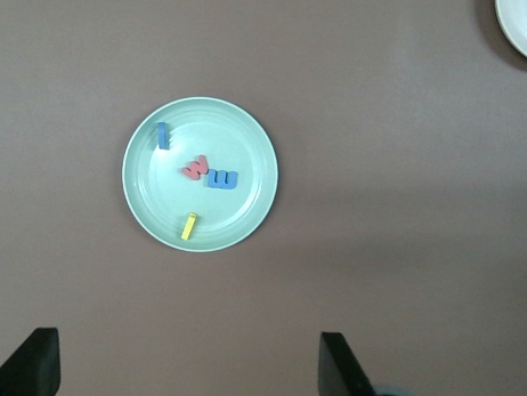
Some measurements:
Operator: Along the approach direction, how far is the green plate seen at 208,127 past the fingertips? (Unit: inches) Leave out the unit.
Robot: 16.8
